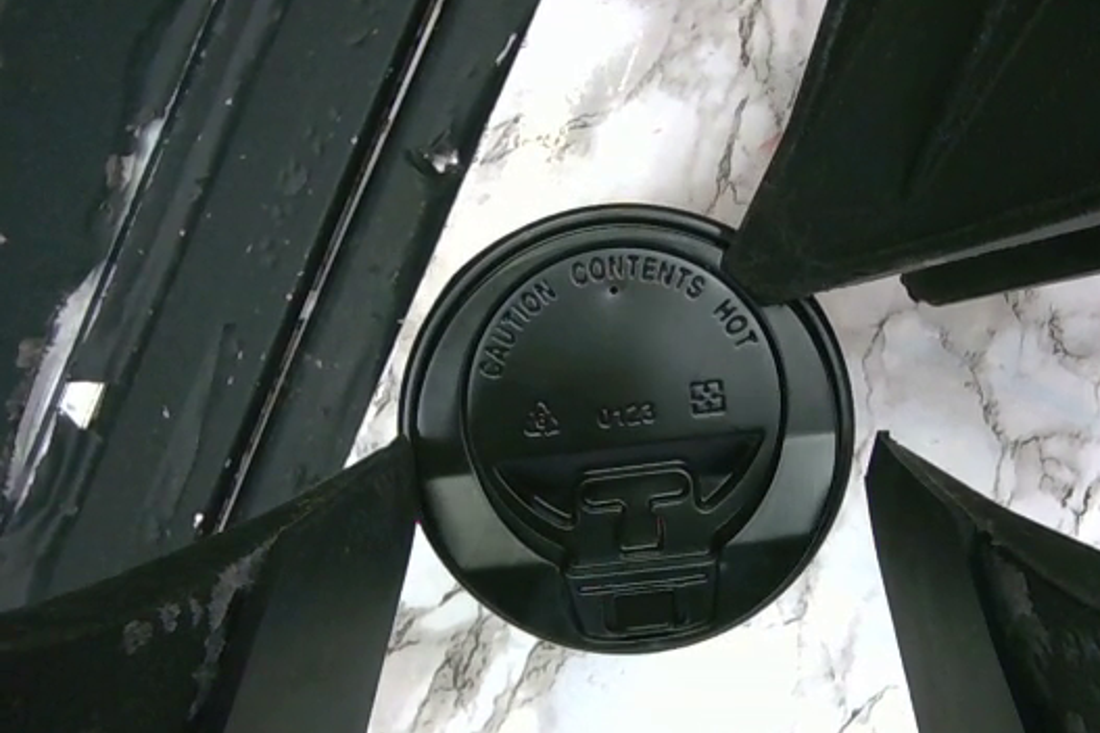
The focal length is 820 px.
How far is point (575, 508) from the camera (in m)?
0.149
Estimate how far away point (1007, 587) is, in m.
0.088
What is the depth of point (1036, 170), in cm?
11.0
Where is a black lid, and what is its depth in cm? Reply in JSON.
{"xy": [633, 435], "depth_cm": 14.9}
